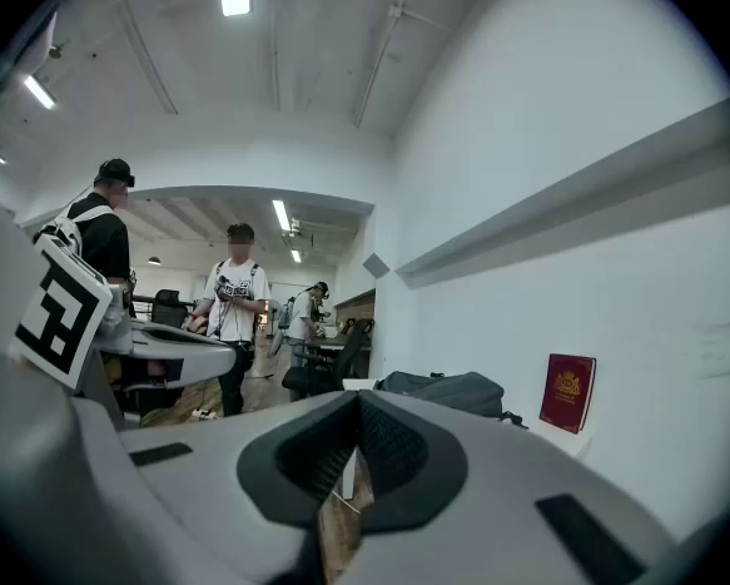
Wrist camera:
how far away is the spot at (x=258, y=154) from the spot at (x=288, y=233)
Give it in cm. Around 243.8cm
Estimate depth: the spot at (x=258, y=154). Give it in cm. Around 147.1cm
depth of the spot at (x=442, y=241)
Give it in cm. Around 97.4cm
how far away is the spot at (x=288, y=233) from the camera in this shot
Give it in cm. Around 382.8cm
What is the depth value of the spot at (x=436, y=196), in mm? Around 1053mm
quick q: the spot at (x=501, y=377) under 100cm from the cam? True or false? True
